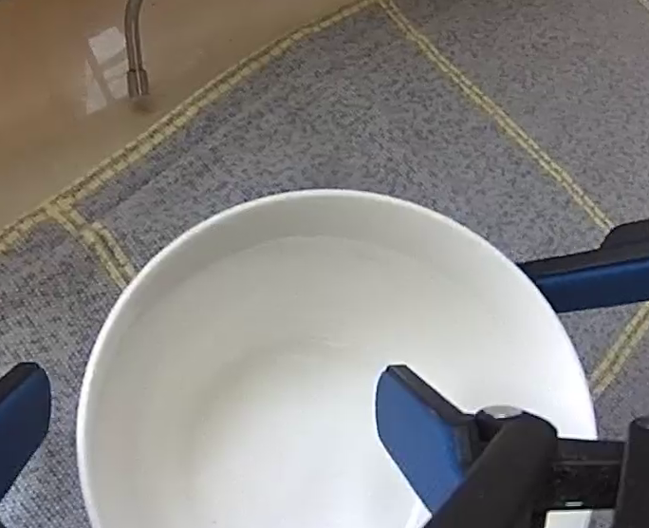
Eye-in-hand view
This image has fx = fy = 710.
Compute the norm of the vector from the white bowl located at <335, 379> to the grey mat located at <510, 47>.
~7.1 in

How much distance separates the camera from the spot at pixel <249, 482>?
~6.4 in

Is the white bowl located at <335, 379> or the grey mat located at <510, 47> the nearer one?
the white bowl

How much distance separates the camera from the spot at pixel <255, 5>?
~10.2 in

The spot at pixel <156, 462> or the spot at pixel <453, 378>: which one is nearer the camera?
the spot at pixel <156, 462>

